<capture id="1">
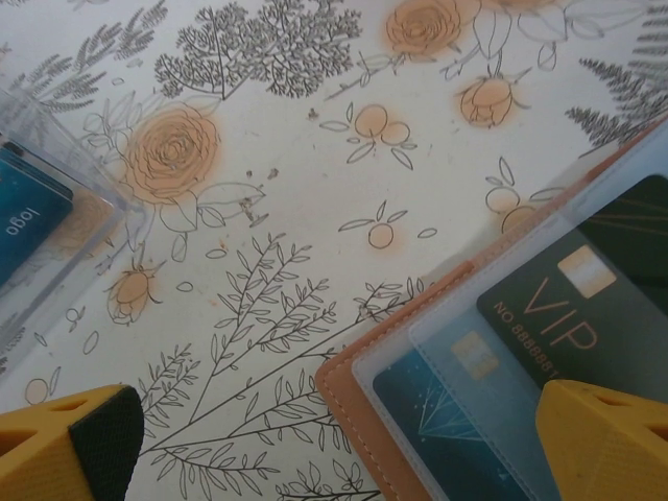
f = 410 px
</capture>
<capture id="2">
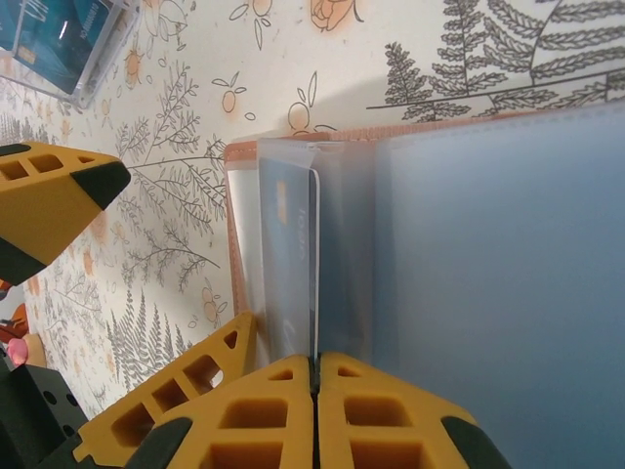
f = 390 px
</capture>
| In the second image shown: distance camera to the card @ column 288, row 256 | 100 millimetres |
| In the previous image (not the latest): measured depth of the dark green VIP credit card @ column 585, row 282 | 103 millimetres |
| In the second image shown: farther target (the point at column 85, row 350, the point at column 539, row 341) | the point at column 85, row 350 |
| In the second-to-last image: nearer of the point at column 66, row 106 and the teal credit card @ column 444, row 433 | the teal credit card @ column 444, row 433 |
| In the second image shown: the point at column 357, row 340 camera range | 106 millimetres |
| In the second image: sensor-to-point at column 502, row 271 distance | 82 millimetres |
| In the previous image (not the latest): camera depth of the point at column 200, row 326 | 138 millimetres |
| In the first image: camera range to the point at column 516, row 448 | 103 millimetres |
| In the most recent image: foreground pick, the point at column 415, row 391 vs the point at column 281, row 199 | the point at column 415, row 391 |
